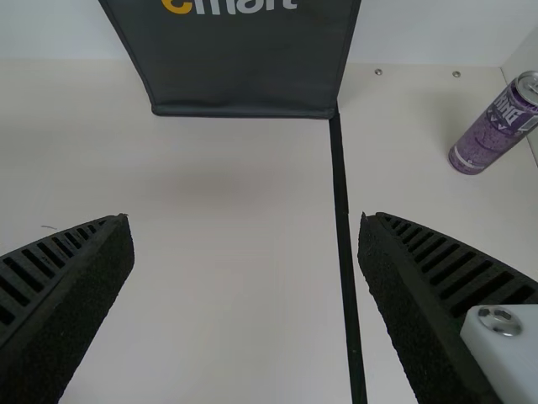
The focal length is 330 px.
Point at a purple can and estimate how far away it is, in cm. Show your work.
Location: (495, 127)
Endpoints: (485, 110), (519, 140)
Span in the image = √((519 - 485)² + (140 - 110)²) = 45 px
Physical span ≈ 5.5 cm
Depth = focal length × physical span / span in the image = 330 × 5.5 / 45 = 40.3 cm
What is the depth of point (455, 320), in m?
0.07
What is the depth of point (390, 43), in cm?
55.9
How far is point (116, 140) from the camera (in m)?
0.52
